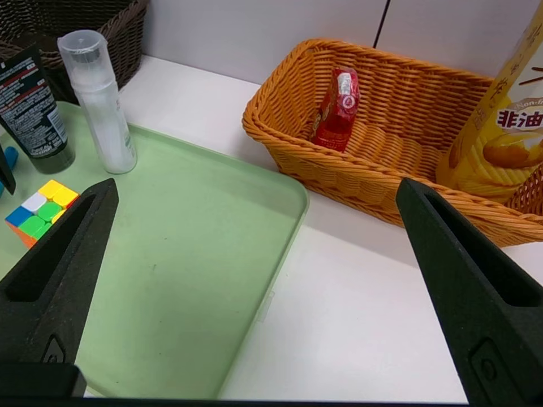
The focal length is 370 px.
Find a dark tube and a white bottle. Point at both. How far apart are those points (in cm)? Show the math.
Dark tube: at (26, 112), depth ≈ 36.9 cm
White bottle: at (102, 107), depth ≈ 34.7 cm
Difference across the image ≈ 8.4 cm
Depth difference = 36.9 - 34.7 = 2.2 cm
Distance = √(difference across the image² + depth difference²) = √(8.4² + 2.2²) = 8.7 cm
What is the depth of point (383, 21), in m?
0.397
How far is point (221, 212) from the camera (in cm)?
39.2
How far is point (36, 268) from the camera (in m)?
0.087
